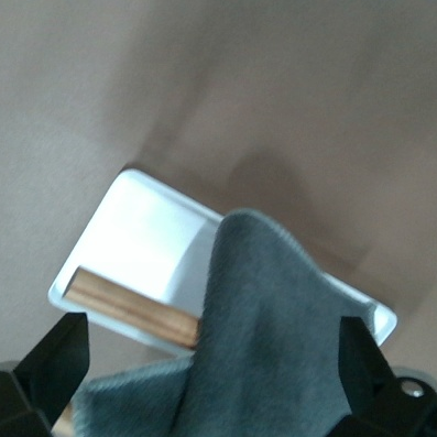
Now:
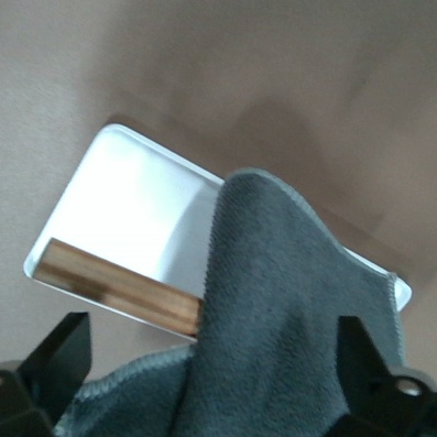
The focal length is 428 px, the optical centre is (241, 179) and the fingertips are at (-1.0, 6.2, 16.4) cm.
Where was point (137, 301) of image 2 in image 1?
[146, 318]
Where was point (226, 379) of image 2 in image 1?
[218, 383]
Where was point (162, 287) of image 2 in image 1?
[167, 308]
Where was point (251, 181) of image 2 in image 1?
[245, 219]
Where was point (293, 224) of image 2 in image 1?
[280, 256]
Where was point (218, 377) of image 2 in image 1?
[212, 381]
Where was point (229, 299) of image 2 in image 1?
[222, 318]
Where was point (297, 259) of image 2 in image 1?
[284, 286]
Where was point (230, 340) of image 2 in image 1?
[222, 351]
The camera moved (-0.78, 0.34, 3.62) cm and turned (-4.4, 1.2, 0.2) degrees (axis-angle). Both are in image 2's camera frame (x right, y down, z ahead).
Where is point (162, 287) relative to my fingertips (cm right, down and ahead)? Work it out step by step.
Match in image 1: (167, 308)
Lens distortion: small
Without the rotation = (167, 308) rotated by (4.4, -1.2, -0.2) degrees = (160, 274)
Shift in y = 274 − 287 = -13 px
Pixels from centre = 274 − 179 = 95 px
Depth = (focal length × move down − pixels from centre × move ahead) ÷ shift = (428 × 0.34 − 95 × 3.62) ÷ (-13) = (145.52 − 343.9) ÷ (-13) = -198.38 ÷ (-13) = 15.3 cm
Right of the camera = (x − centre x) × depth ÷ focal length = (162 − 241) × 15.3 ÷ 428 = -2.8 cm
Down from the camera = (y − centre y) × depth ÷ focal length = (287 − 179) × 15.3 ÷ 428 = 3.9 cm
Offset = (right, down, depth) − fingertips = (-2.8, 3.9, 15.3) − (-1.0, 6.2, 16.4) = (-1.8, -2.3, -1.1) cm
Would closing now pinch that exact spot? no
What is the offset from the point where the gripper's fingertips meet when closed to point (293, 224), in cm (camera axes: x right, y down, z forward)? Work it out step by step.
Match in image 1: (280, 256)
Lens distortion: small
Without the rotation = (280, 256) rotated by (4.4, -1.2, -0.2) degrees = (271, 222)
Shift in x = 271 − 293 = -22 px
Pixels from centre = 271 − 241 = 30 px
Depth = (focal length × move right − pixels from centre × move ahead) ÷ shift = (428 × (-0.78) − 30 × 3.62) ÷ (-22) = (-333.84 − 108.6) ÷ (-22) = -442.44 ÷ (-22) = 20.1 cm
Right of the camera = (x − centre x) × depth ÷ focal length = (293 − 241) × 20.1 ÷ 428 = 2.4 cm
Down from the camera = (y − centre y) × depth ÷ focal length = (224 − 179) × 20.1 ÷ 428 = 2.1 cm
Offset = (right, down, depth) − fingertips = (2.4, 2.1, 20.1) − (-1.0, 6.2, 16.4) = (3.4, -4.1, 3.7) cm
Would closing now pinch that exact spot? no
